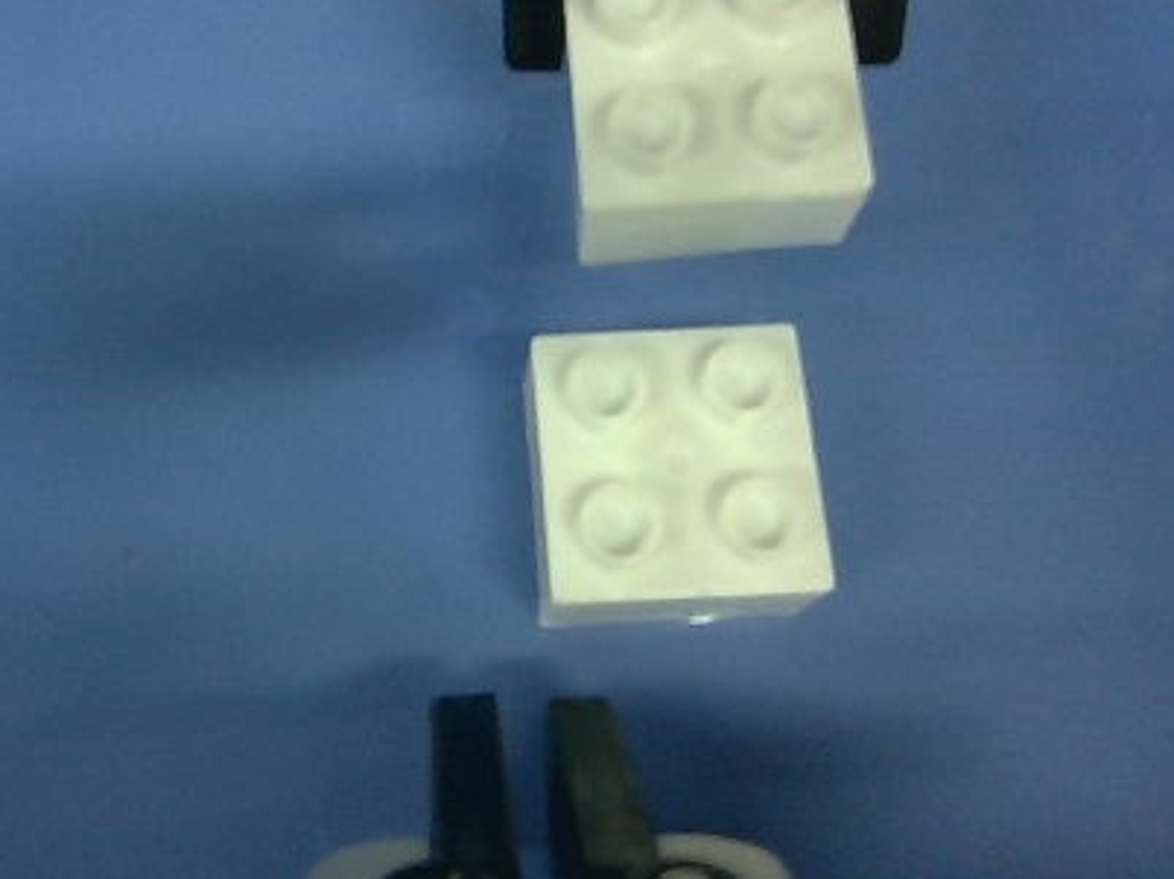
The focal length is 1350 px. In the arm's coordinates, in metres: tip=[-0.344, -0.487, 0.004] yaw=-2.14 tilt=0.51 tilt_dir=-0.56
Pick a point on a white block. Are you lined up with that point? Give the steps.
White block: at (678, 500)
Going straight down, the gripper lands at: (521, 779)
Error right in the image ~ 0.018 m
Error up in the image ~ 0.028 m
Image right, in the arm's axes = (cos(yaw), sin(yaw)) = (cos(-2.14), sin(-2.14)) = (-0.539, -0.842)
Image up, in the arm's axes = (-sin(yaw), cos(yaw)) = (0.842, -0.539)
Move = error right * image right + error up * image up = 0.018 * (-0.539, -0.842) + 0.028 * (0.842, -0.539) = (0.014, -0.030) m
New position = tip + move = (-0.344, -0.487) + (0.014, -0.030) = (-0.330, -0.517) m
Distance to move = sqrt(0.014**2 + (-0.030)**2) = 0.033 m
Lined up (within 0.02 m)? 0.033 >= 0.02, so no
